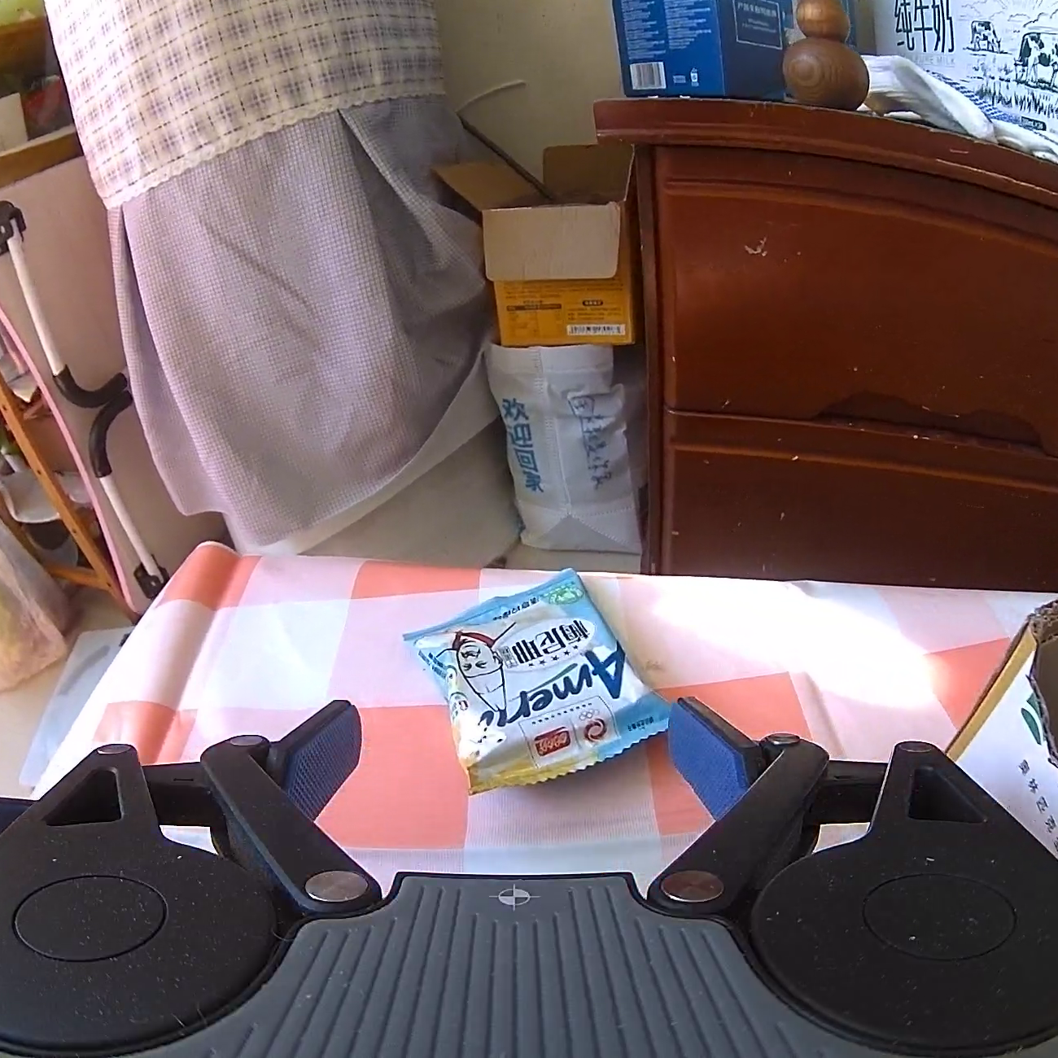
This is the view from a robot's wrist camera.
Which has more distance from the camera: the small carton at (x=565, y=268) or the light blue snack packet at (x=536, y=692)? The small carton
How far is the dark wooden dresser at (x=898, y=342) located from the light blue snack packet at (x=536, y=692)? 34.2cm
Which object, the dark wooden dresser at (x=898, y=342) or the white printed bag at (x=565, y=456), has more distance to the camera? The white printed bag
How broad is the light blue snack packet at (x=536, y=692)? 6.1cm
